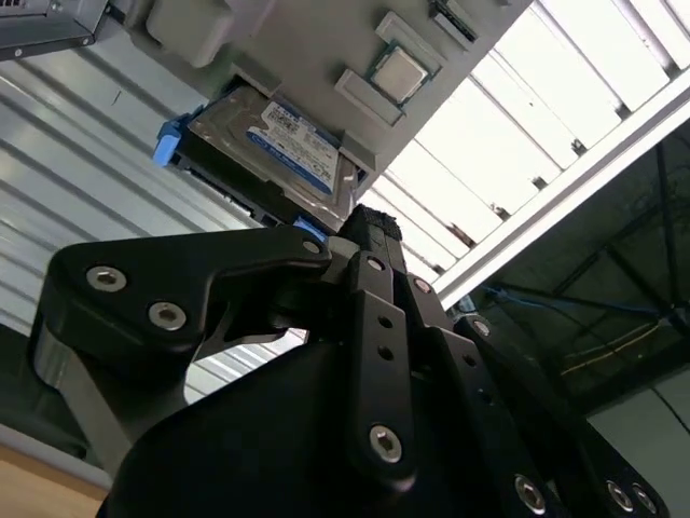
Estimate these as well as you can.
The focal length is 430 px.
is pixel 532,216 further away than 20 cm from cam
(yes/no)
yes

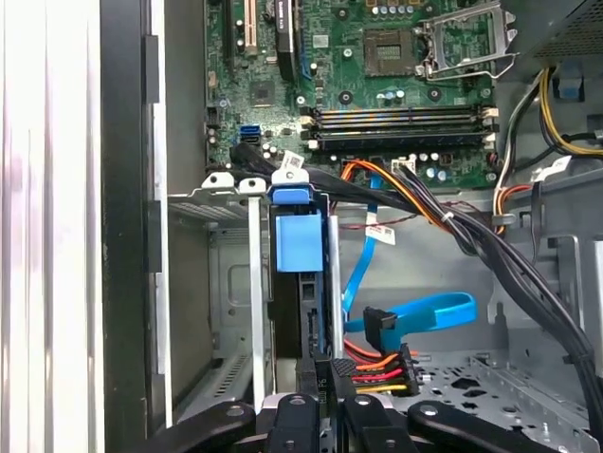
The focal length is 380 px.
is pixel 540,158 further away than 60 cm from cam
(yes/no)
no

